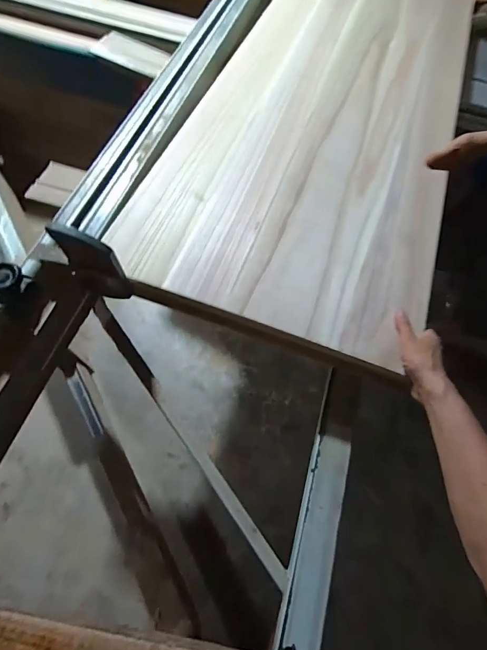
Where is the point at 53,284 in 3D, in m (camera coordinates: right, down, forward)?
(-0.290, -0.066, 0.598)

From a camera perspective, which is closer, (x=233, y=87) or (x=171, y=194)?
(x=171, y=194)

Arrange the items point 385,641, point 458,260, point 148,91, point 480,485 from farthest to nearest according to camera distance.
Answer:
point 458,260
point 385,641
point 148,91
point 480,485

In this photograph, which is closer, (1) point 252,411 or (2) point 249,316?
(2) point 249,316

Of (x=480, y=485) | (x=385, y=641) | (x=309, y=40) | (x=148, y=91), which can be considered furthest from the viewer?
(x=385, y=641)

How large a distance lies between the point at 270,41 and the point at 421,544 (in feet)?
5.21

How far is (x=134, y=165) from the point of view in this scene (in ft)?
2.35

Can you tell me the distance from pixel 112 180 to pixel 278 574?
0.71 metres

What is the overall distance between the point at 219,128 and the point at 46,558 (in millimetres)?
1463

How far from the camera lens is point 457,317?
144.1cm

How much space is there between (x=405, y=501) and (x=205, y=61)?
149.8 centimetres

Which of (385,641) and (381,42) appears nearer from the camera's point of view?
(381,42)

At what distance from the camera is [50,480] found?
1.41m

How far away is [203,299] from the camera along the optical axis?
1.980 ft

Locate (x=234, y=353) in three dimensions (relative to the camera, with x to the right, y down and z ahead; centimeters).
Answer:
(-3.2, 10.8, 157.8)

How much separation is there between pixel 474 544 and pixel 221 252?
0.52 metres

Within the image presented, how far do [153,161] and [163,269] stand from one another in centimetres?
26.1

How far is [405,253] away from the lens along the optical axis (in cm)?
64.9

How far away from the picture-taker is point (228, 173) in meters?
0.71

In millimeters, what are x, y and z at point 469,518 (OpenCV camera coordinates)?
(253, 213, 414)

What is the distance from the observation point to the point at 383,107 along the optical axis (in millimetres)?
814

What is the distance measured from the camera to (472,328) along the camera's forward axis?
1.41 m

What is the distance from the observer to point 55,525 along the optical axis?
55.16 inches
